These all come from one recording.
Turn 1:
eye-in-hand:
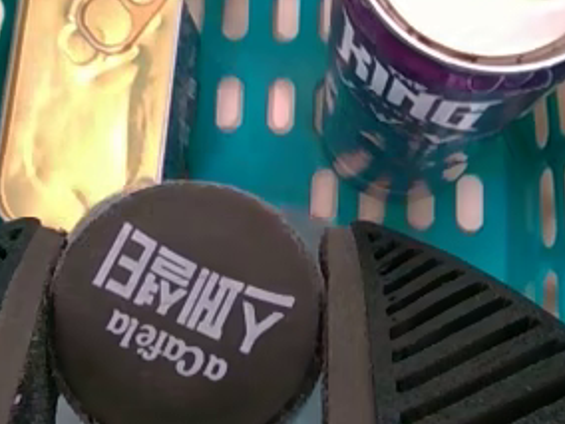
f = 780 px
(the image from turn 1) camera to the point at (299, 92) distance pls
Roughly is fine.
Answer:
Approx. 298 mm.
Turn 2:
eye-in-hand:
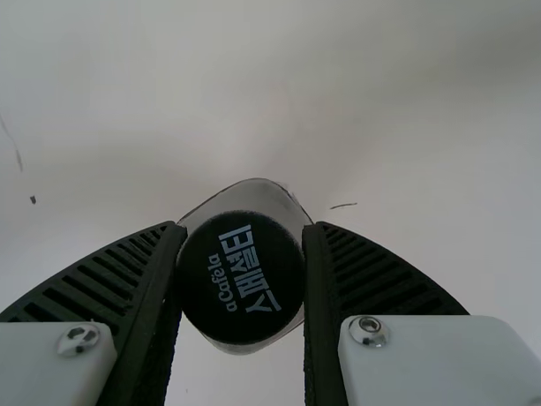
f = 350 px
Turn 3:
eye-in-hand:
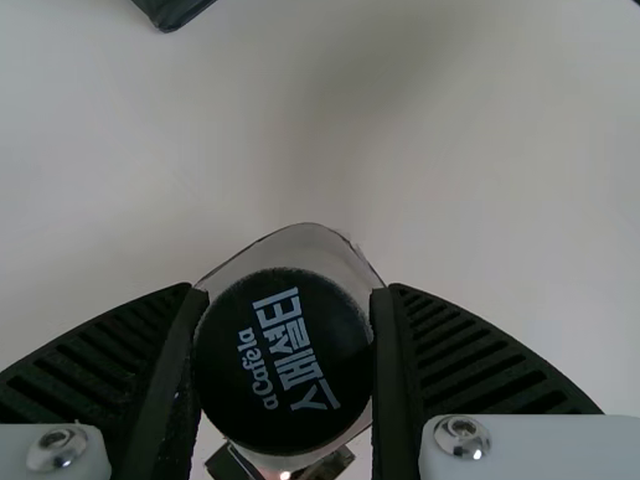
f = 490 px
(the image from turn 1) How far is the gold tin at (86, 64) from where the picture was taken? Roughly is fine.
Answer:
Approx. 252 mm.
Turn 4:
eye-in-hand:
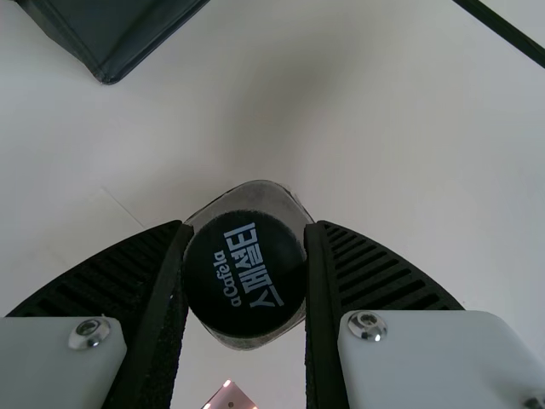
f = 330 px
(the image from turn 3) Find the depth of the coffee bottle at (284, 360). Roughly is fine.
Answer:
Approx. 103 mm.
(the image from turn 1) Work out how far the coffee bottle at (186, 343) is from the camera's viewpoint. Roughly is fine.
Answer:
Approx. 104 mm.
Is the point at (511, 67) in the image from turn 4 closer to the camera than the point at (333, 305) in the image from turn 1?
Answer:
No.
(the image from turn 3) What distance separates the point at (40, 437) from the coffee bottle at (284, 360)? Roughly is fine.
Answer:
Approx. 48 mm.
